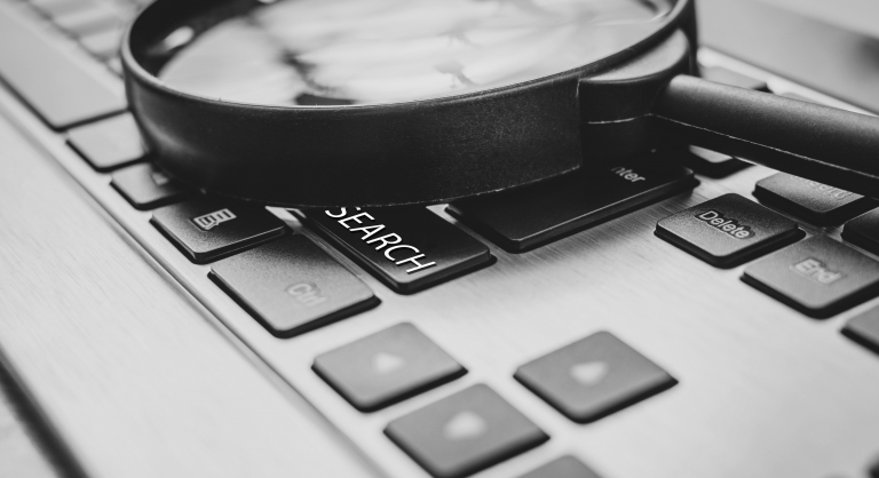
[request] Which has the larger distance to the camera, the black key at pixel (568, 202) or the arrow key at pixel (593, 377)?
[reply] the black key
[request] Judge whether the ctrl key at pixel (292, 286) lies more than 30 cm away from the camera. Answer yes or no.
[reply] no
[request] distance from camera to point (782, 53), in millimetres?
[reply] 241 mm
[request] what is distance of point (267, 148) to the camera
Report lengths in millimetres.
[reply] 192 mm
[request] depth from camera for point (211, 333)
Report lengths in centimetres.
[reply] 17.7 cm
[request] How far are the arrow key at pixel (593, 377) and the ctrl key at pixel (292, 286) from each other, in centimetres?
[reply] 4.2 cm
